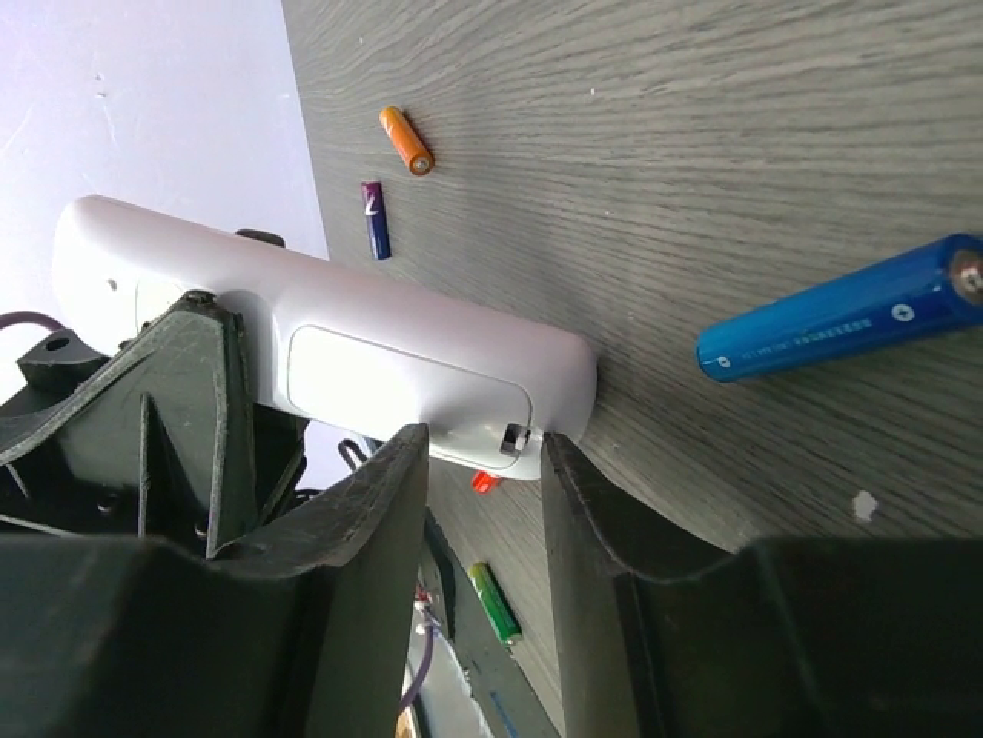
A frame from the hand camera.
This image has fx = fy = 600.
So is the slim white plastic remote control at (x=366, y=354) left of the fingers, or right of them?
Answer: That's left.
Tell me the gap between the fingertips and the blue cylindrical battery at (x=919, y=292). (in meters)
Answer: That's about 0.101 m.
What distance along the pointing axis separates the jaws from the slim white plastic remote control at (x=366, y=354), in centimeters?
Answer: Close to 1.2 cm.
